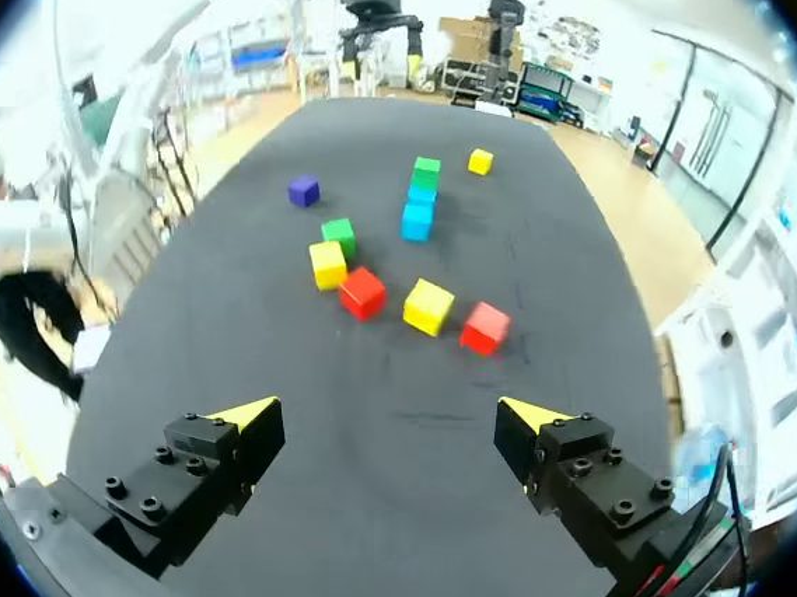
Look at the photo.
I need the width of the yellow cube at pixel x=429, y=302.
36 mm

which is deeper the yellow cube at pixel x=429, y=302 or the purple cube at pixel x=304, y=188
the purple cube

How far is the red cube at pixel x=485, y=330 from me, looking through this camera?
239 mm

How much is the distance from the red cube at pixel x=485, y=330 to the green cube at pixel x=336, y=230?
176 mm

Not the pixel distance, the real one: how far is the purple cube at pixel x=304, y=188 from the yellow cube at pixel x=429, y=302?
224 mm

